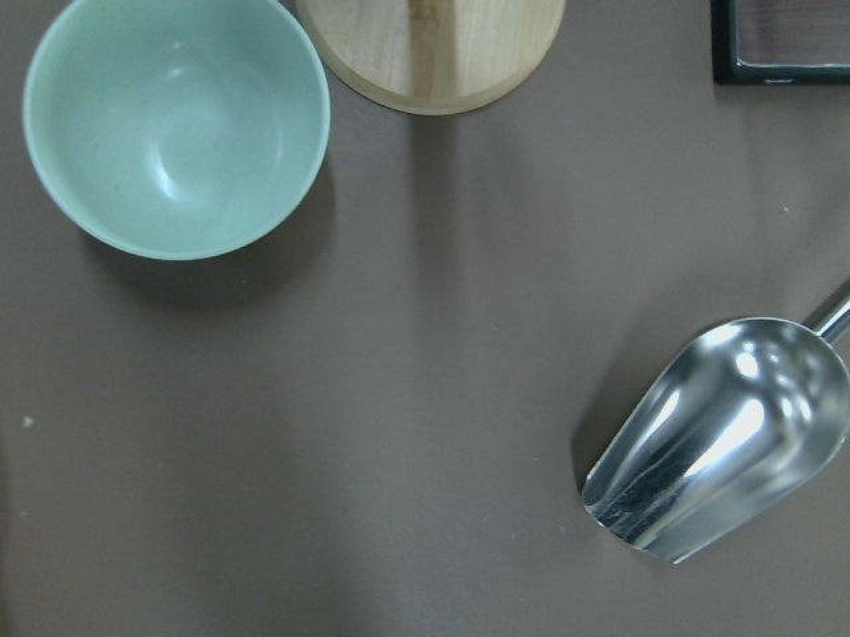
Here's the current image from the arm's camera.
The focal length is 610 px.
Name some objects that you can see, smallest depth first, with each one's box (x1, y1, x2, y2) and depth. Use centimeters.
- light green bowl: [24, 0, 329, 260], 32.3 cm
- metal scoop: [582, 299, 850, 563], 33.2 cm
- round wooden board: [296, 0, 566, 115], 33.3 cm
- black tray: [712, 0, 850, 84], 35.2 cm

